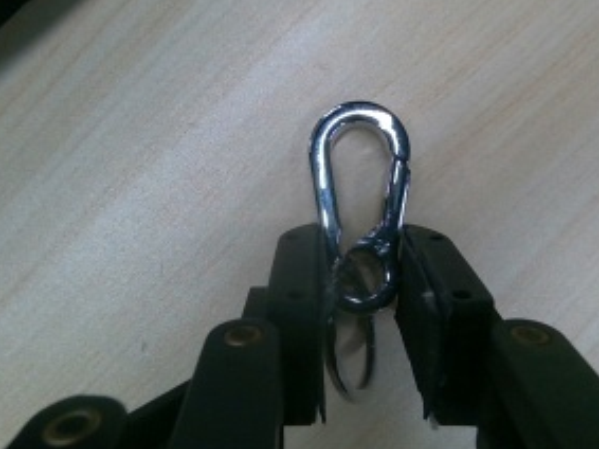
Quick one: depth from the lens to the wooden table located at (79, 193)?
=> Around 109 mm
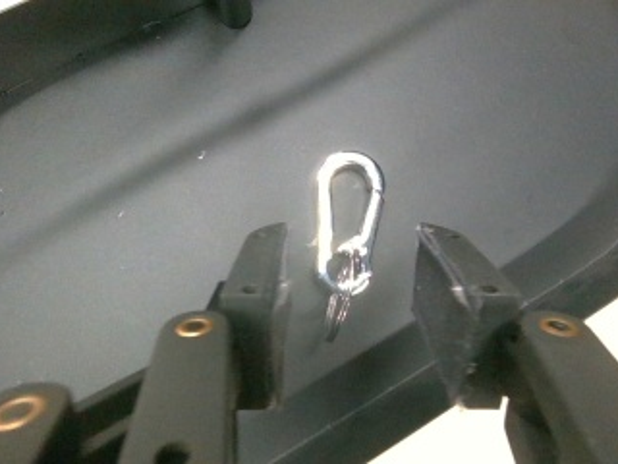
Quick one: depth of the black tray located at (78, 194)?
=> Around 139 mm
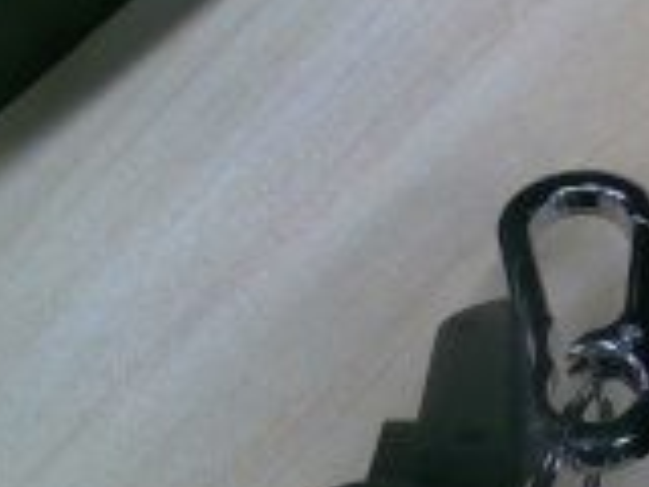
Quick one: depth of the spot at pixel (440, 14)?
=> Around 151 mm
